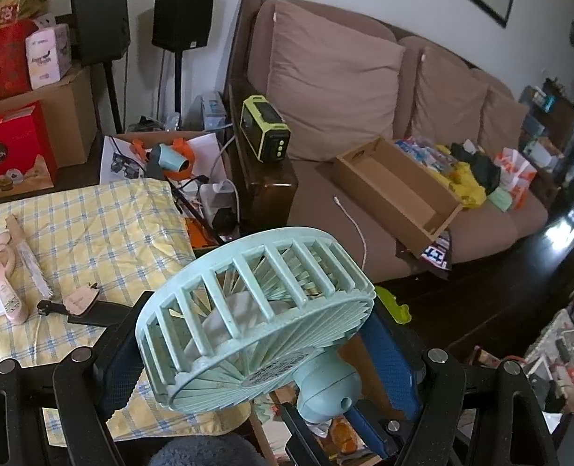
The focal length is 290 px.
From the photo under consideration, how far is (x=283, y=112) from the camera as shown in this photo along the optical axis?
830 mm

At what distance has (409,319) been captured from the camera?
727 millimetres

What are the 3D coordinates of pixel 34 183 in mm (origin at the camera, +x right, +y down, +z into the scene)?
(-689, -128, 560)

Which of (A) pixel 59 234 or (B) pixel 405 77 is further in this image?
(B) pixel 405 77

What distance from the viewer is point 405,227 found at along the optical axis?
732 millimetres

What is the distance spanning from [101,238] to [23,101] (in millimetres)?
548

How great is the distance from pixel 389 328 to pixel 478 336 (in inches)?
55.51

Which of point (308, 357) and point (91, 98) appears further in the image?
point (91, 98)

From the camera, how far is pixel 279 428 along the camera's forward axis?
40.1 cm

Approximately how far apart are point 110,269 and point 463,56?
6.258 feet

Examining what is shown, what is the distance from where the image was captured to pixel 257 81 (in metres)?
0.89

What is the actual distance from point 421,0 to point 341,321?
1.56m

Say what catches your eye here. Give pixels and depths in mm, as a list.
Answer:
- brown sofa [331,71]: 817 mm
- sheathed knife [104,315]: 279 mm
- yellow checked cloth [82,235]: 345 mm

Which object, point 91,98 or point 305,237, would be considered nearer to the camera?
point 305,237

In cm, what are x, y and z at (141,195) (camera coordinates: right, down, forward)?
(-23.2, -5.9, 41.6)

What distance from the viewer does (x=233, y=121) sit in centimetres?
71.0

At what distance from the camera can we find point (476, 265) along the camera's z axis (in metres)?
1.40

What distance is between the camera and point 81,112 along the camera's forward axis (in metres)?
0.62
